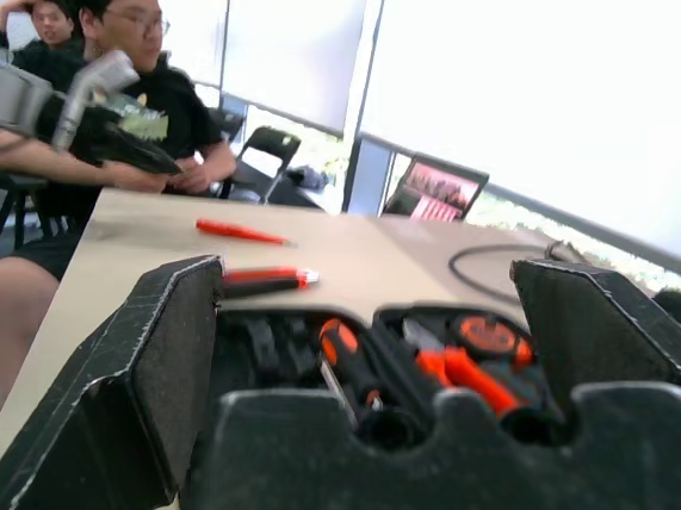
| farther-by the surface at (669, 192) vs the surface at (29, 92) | 13.8 inches |
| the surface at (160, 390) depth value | 2.5 inches |
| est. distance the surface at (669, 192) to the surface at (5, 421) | 35.8 inches |
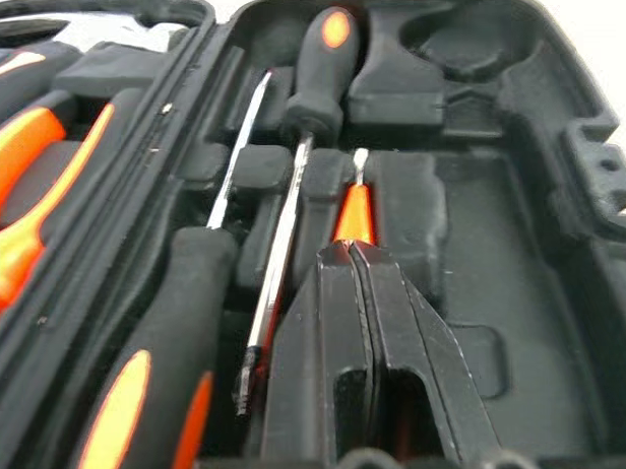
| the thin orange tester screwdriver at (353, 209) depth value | 4.5 inches |
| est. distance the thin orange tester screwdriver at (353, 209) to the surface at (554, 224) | 2.2 inches |
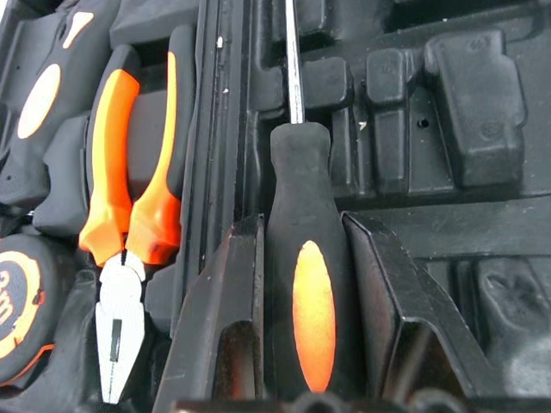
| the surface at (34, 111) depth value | 6.0 inches |
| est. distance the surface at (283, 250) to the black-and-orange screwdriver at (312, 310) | 0.6 inches |
